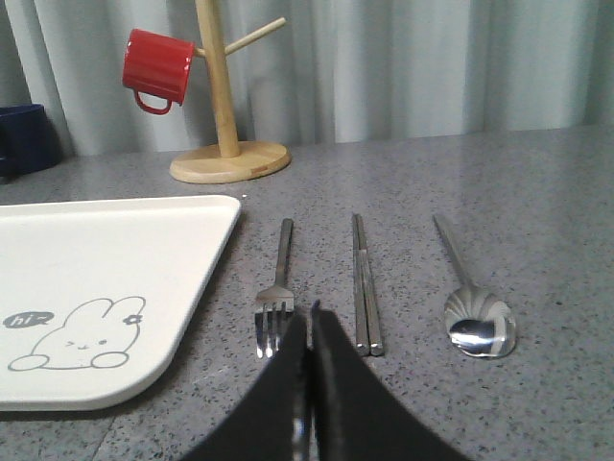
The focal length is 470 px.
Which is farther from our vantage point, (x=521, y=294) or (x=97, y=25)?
(x=97, y=25)

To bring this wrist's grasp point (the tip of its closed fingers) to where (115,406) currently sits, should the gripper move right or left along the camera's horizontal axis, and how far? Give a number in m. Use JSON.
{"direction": "left", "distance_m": 0.095}

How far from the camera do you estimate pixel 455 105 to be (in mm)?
640

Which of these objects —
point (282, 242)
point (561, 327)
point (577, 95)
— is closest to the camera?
point (561, 327)

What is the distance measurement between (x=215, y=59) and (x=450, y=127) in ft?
1.074

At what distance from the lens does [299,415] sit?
0.246 feet

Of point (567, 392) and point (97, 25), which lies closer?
point (567, 392)

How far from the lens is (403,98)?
2.124ft

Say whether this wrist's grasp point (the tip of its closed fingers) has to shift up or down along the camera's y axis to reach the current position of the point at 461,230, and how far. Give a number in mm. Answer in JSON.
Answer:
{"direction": "up", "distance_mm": 23}

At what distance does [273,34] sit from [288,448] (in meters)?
0.616

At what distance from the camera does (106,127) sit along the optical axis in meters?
0.694

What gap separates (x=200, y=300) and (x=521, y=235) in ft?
0.802

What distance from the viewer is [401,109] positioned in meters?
0.654

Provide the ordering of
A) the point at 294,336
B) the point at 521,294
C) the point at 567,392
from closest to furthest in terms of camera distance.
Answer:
1. the point at 294,336
2. the point at 567,392
3. the point at 521,294

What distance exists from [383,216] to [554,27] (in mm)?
380

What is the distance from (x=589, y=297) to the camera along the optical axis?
285mm

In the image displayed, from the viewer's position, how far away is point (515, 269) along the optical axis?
32.1cm

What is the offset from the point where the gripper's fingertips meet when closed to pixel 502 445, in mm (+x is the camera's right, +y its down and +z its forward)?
(79, 61, 80)

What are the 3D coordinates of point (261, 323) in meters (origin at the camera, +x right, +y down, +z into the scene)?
(-0.024, 0.058, 0.264)

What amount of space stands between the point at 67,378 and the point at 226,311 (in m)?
0.094

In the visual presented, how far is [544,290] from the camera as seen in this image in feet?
0.970

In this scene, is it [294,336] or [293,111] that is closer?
[294,336]

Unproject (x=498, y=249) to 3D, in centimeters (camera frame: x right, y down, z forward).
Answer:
(14.2, 2.2, 34.8)

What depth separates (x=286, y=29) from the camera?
617 millimetres

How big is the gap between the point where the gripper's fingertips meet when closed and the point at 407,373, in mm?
139

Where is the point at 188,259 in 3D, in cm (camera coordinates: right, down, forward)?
(-8.9, 3.1, 36.7)

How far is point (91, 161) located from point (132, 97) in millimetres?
109
